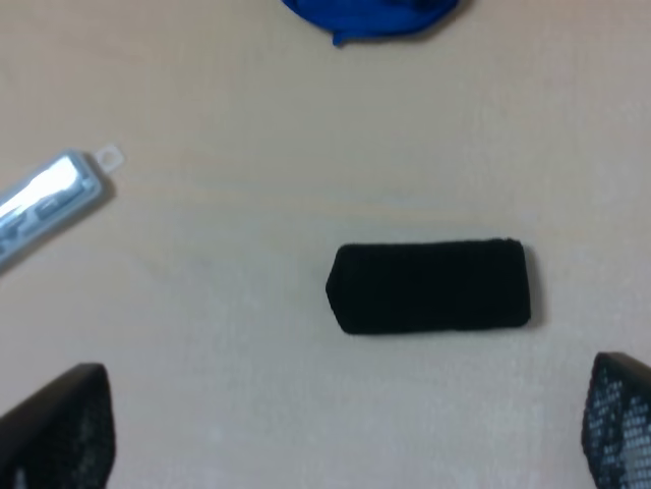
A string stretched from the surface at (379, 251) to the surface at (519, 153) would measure eleven centimetres.
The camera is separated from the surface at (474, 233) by forty centimetres.
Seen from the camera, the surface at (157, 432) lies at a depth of forty centimetres.
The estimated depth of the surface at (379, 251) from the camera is thirty-eight centimetres.
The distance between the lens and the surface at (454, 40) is forty centimetres.
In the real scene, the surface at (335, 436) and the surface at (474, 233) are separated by sixteen centimetres, point to point.
